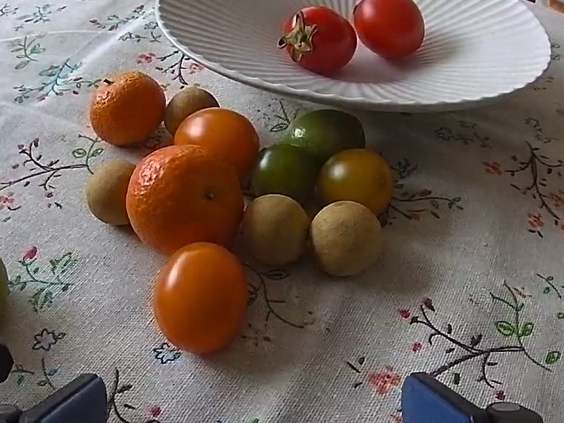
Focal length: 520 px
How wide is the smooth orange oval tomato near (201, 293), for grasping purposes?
3 centimetres

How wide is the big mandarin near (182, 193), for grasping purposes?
4 centimetres

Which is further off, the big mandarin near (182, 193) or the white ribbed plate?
The white ribbed plate is further.

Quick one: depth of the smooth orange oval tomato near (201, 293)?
Roughly 16 centimetres from the viewpoint.

